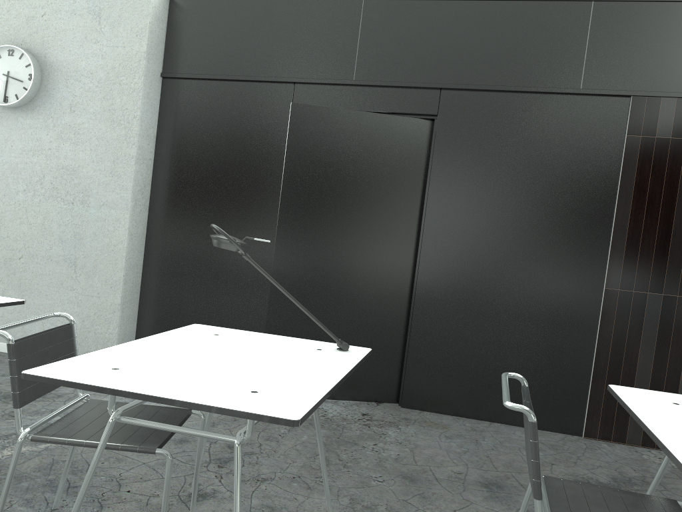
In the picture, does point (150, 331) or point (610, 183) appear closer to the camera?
point (610, 183)

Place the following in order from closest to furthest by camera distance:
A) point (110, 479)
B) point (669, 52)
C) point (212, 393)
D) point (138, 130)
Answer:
1. point (212, 393)
2. point (110, 479)
3. point (669, 52)
4. point (138, 130)

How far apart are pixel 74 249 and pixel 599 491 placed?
3.47 m

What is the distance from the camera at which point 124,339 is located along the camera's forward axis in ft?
13.1

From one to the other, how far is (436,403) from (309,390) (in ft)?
7.68

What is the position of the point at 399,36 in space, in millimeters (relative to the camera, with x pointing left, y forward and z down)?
(-367, 3674, -1365)

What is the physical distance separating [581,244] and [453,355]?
3.26 feet

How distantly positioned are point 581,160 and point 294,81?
1831 millimetres

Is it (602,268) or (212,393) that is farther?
(602,268)

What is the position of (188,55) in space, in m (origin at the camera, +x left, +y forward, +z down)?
(1.03, 3.99, -1.35)

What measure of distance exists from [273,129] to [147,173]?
92cm

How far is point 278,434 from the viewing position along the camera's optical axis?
3.03 meters

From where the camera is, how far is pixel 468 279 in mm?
3581

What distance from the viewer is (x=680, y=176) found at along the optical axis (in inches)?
130

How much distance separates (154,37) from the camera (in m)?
3.92

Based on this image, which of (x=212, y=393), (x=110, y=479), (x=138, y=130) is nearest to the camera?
(x=212, y=393)

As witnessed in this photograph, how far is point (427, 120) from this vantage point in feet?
12.1

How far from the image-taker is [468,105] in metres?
3.58

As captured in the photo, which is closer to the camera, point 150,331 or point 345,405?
point 345,405

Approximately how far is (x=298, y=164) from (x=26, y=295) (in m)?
2.11

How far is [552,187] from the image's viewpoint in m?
3.46

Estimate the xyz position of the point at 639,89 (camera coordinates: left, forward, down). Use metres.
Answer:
(-1.69, 3.35, -0.95)

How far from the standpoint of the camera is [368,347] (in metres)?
3.73
